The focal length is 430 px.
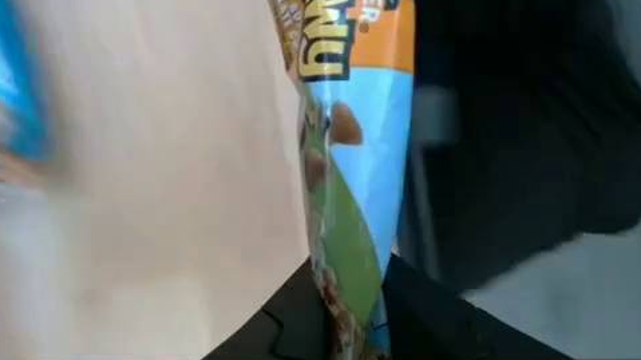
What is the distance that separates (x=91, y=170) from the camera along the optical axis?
174 mm

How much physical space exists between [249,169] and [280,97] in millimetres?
36

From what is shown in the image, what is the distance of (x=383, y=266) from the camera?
82 millimetres

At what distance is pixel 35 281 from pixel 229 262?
77 mm

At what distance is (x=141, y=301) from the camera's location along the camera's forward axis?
179 mm

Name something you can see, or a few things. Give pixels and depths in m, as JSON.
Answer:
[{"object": "orange-labelled Chewy granola bar", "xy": [345, 122], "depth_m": 0.079}]

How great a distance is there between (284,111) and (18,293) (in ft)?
0.433

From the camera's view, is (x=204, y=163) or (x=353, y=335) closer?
(x=353, y=335)

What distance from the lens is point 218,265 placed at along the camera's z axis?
18.7 cm

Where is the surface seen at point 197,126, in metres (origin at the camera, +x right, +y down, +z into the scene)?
(-0.053, -0.023, 0.186)

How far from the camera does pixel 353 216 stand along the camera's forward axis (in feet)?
0.263

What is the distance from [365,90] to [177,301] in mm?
142

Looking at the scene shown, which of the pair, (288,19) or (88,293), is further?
(88,293)

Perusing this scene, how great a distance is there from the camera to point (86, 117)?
0.570ft

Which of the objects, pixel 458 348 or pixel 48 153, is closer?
pixel 458 348

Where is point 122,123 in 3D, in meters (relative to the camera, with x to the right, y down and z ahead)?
(-0.082, -0.023, 0.178)

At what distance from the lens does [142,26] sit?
0.180 m

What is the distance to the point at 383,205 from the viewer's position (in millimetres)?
82
